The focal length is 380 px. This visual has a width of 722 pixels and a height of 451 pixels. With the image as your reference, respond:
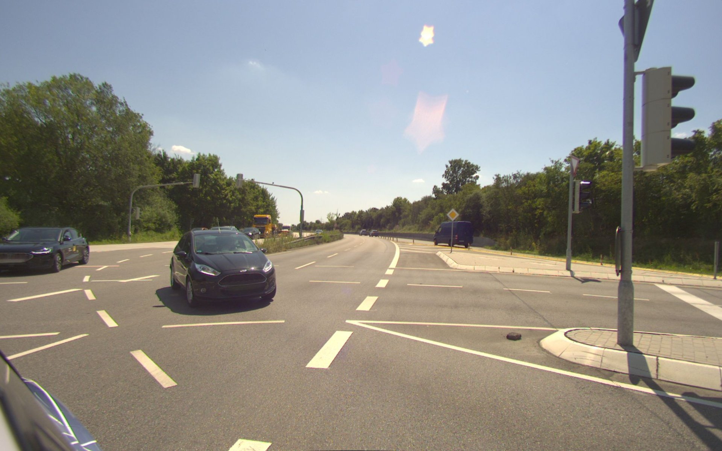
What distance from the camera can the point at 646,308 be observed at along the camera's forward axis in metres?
7.73

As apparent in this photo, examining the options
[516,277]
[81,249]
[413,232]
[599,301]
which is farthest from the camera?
[413,232]

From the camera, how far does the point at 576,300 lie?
8.72 metres

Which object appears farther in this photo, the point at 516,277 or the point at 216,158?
the point at 216,158

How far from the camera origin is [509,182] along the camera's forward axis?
1558 inches

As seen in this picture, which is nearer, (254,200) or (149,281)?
(149,281)

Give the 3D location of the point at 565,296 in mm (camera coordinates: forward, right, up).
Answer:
(9074, 5075, -1697)

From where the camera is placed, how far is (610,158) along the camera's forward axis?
32.7 metres

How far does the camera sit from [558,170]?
34276 mm

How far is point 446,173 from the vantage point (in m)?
69.3

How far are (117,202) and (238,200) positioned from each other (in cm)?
2183

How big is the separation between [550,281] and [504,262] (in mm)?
4907

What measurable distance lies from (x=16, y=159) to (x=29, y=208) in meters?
7.67

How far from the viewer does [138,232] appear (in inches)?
1672

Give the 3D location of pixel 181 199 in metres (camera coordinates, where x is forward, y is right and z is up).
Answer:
(54.02, -25.12, 3.52)

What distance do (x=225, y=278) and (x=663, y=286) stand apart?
12.7 m

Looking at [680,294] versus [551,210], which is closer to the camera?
[680,294]

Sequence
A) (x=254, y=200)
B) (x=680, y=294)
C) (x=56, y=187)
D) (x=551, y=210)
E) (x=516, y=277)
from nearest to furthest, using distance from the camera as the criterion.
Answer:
(x=680, y=294) → (x=516, y=277) → (x=56, y=187) → (x=551, y=210) → (x=254, y=200)

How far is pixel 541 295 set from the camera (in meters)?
9.32

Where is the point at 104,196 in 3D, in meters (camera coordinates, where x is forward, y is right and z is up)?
(35.24, -23.58, 2.51)

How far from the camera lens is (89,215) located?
126 ft

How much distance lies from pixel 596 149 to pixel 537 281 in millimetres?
27593

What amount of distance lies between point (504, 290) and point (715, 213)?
25614mm
